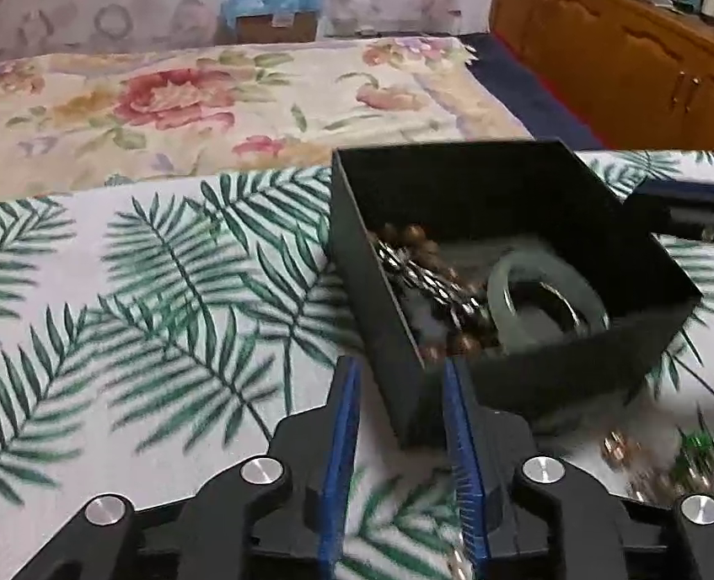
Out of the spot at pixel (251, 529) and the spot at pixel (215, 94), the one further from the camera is the spot at pixel (215, 94).
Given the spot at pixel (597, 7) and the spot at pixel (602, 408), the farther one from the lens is the spot at pixel (597, 7).
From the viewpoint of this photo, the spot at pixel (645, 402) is 21cm away.
